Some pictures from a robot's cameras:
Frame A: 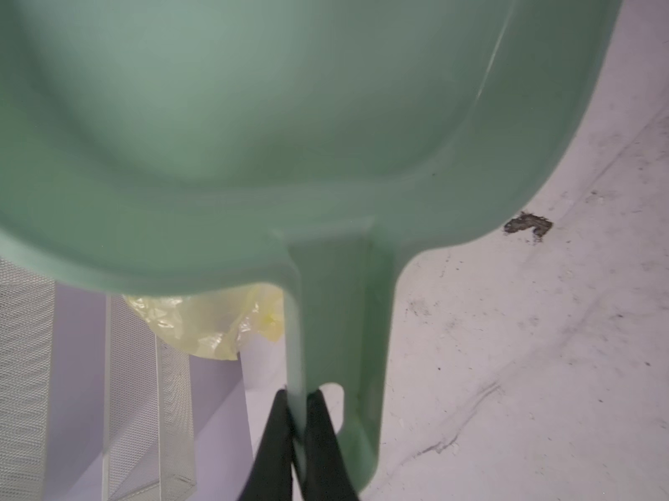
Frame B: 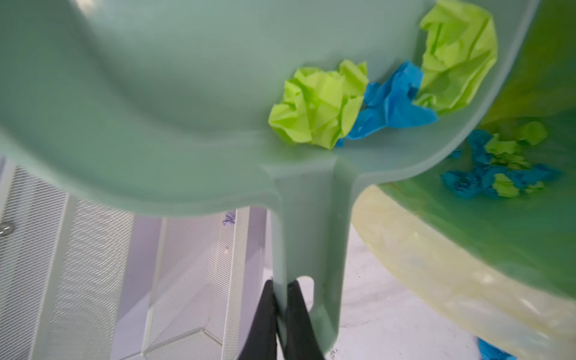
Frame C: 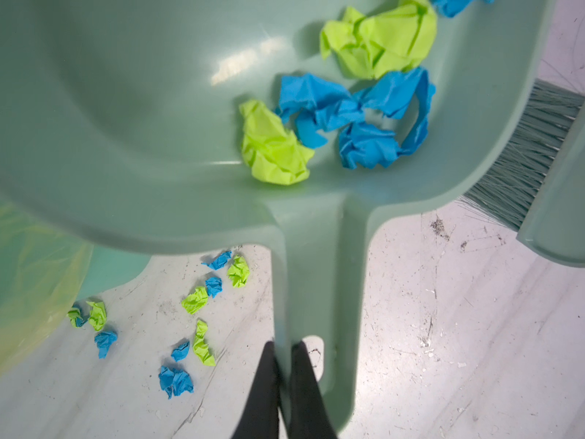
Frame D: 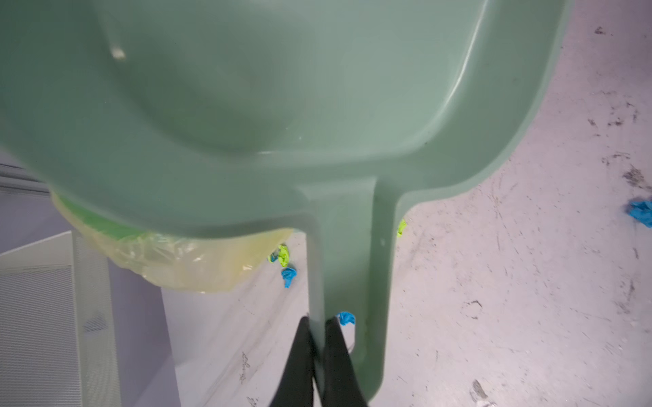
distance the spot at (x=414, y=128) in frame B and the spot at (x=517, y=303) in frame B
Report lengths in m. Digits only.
0.073
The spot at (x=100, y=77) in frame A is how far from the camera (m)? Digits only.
0.058
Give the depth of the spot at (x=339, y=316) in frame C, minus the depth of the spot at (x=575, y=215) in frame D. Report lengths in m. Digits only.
-0.178
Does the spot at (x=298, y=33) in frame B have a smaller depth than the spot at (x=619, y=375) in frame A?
yes
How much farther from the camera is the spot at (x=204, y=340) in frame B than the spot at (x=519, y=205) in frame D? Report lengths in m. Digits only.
0.068
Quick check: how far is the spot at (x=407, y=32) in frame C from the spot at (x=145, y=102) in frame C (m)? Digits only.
0.081
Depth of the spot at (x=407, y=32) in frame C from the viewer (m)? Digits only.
0.078
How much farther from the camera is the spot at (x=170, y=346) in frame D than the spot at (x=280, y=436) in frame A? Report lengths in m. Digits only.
0.414
